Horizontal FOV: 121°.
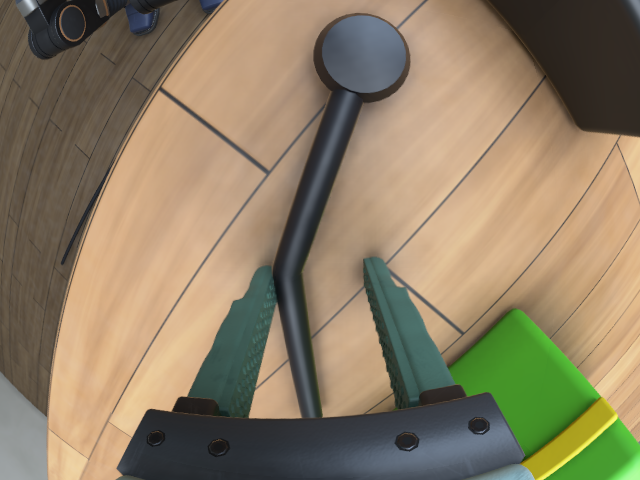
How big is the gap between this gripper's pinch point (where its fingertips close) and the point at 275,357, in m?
0.068

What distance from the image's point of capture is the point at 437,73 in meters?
0.132

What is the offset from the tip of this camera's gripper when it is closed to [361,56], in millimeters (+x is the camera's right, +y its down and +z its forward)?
(17, -96, -58)

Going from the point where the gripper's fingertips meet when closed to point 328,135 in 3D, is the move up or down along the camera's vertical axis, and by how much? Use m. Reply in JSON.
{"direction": "up", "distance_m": 0.064}

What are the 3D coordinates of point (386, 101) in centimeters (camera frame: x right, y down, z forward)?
(3.3, -6.9, 13.8)

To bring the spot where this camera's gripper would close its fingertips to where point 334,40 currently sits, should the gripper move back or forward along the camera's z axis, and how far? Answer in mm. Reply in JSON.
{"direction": "back", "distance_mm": 59}

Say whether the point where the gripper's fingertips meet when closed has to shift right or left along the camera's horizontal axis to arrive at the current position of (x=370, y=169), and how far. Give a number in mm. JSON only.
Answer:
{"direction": "right", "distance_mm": 25}

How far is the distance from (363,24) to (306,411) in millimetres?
224

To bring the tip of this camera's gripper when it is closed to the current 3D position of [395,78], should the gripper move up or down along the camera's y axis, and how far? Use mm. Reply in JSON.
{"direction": "up", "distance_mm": 88}

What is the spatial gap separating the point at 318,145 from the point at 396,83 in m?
0.044

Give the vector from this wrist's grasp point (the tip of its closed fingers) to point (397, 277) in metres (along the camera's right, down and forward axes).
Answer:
(0.044, 0.002, 0.001)

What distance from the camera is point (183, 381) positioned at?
198 millimetres

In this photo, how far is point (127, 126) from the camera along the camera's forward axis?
81.8 cm

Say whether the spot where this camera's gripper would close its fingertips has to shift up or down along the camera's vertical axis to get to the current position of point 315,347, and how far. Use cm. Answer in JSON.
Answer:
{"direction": "down", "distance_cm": 4.9}

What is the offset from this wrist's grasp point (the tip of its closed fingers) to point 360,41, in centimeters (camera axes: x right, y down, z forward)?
(1.7, -10.2, -6.0)

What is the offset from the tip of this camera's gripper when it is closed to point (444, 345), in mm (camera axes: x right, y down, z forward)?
(84, 52, 18)

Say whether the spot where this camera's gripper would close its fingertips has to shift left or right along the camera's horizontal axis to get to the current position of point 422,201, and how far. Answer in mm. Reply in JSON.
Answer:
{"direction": "right", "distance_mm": 54}

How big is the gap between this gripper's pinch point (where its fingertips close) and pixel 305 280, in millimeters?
9

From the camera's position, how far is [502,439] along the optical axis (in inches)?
1.65
